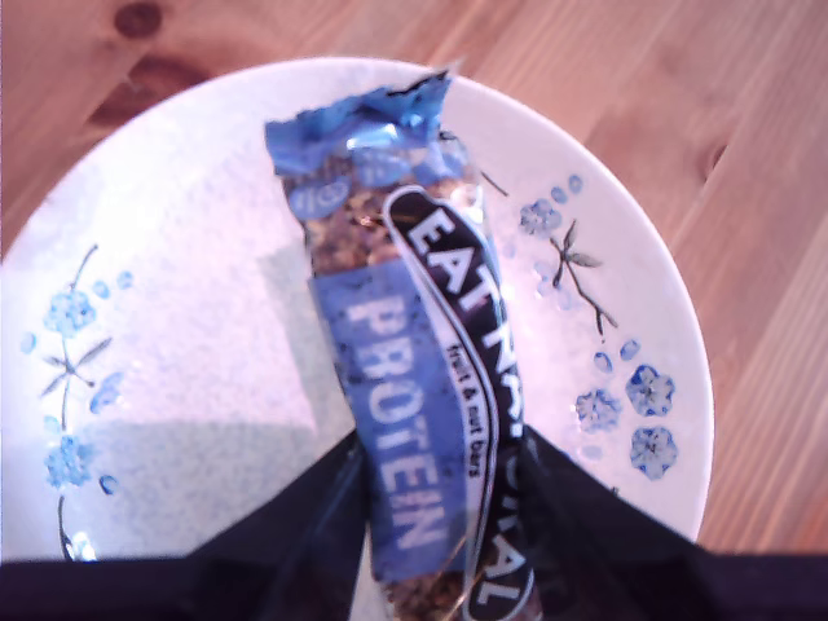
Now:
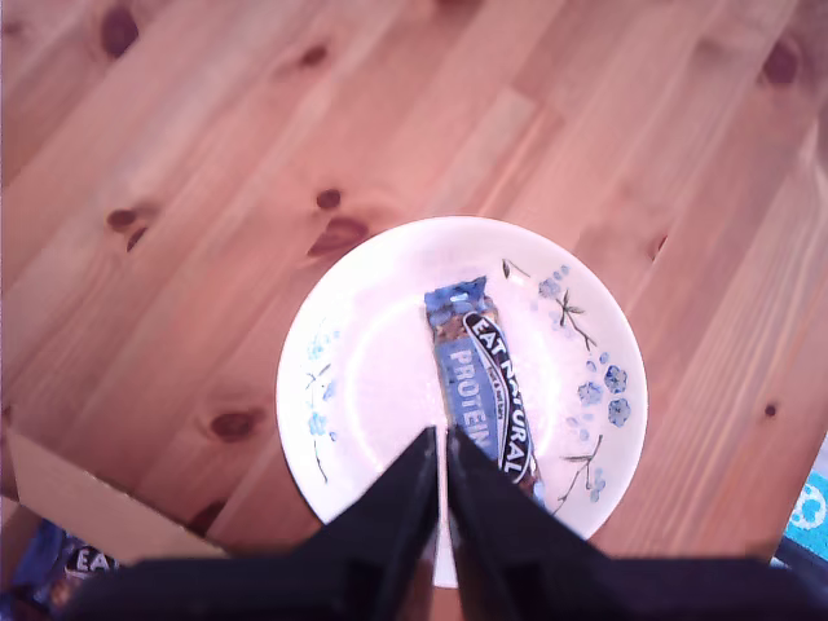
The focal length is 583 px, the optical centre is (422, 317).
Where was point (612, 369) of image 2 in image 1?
[644, 371]
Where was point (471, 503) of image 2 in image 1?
on the gripper
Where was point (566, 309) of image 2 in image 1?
[566, 258]
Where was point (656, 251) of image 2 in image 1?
[710, 168]
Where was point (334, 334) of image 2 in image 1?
[120, 280]
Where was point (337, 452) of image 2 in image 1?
[115, 514]
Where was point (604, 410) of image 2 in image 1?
[624, 444]
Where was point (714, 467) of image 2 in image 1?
[777, 531]
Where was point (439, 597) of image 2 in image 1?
out of view
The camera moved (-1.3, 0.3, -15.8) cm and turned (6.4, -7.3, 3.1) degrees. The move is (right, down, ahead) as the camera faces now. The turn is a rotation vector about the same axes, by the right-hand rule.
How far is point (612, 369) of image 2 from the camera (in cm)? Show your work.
Same point in image 1: (644, 371)
Lens distortion: small
Without the rotation = (644, 371) rotated by (-6.4, 7.3, -3.1) degrees = (743, 428)
Shift in x = 743 - 612 = 131 px
Pixels from centre = 743 - 422 = 321 px
Depth = (focal length * move right - pixels from centre * move ahead) / shift = (583 * (-1.3) - 321 * (-15.8)) / 131 = (-757.9 - (-5071.8)) / 131 = 4313.9 / 131 = 32.9 cm
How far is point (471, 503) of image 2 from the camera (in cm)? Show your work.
Same point in image 1: it moves with the camera, so can't triangulate
Depth ≈ 9.4 cm
